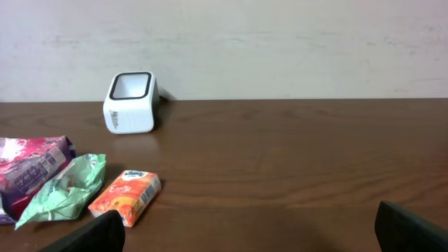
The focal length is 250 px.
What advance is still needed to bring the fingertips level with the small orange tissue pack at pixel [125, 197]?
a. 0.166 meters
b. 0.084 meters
a. 0.166 meters

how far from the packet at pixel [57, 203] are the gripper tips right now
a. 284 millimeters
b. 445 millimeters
a. 284 millimeters

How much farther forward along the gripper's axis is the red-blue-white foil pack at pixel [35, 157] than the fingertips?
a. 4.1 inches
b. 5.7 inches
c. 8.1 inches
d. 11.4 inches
c. 8.1 inches

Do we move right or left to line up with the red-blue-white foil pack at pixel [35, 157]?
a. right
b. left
b. left

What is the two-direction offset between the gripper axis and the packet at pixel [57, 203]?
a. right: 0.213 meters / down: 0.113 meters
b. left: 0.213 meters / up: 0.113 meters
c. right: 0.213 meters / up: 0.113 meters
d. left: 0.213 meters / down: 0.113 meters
d. left: 0.213 meters / down: 0.113 meters

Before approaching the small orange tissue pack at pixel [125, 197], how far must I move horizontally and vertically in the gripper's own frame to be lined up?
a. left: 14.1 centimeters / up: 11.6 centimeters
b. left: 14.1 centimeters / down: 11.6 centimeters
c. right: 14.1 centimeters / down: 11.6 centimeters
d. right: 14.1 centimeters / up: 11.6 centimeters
b. left: 14.1 centimeters / down: 11.6 centimeters

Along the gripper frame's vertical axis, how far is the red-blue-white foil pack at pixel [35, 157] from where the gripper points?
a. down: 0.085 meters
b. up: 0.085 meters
a. down: 0.085 meters

